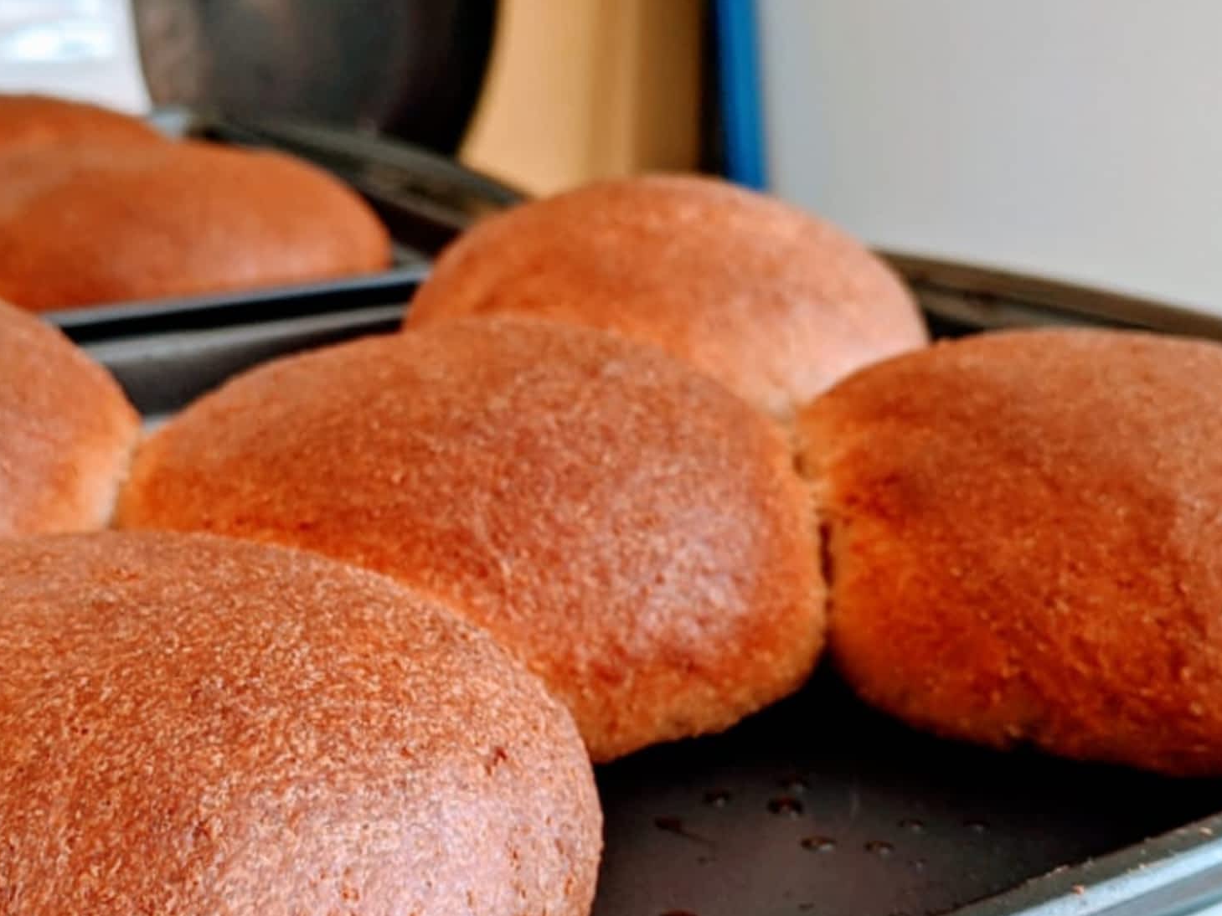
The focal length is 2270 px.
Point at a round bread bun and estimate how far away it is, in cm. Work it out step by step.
Position in the image: (528, 511)
Edges: (183, 413), (822, 603)
Size in the image = √((822 − 183)² + (603 − 413)²) = 667 px
True size ≈ 10.0 cm
Depth = focal length × true size / size in the image = 2270 × 10.0 / 667 = 34.0 cm
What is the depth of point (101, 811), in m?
0.273
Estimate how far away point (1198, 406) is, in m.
0.348
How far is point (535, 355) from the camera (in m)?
0.355
